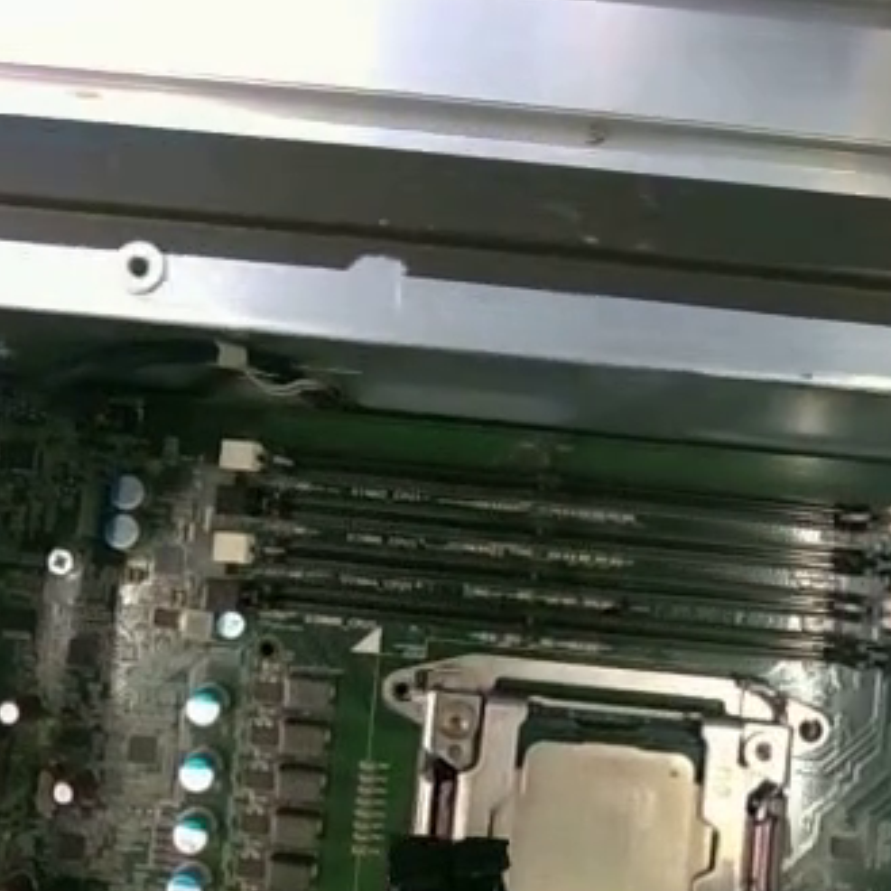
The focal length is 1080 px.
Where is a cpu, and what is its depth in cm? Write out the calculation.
Position in the image: (610, 821)
Opposite edges: (508, 834), (700, 850)
Apparent size = √((700 − 508)² + (850 − 834)²) = 193 px
Real size ≈ 4.3 cm
Distance = focal length × real size ÷ apparent size = 1080 × 4.3 ÷ 193 = 24.1 cm
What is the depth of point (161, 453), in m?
0.251
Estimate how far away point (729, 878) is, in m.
0.238
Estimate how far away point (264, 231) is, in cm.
10.3
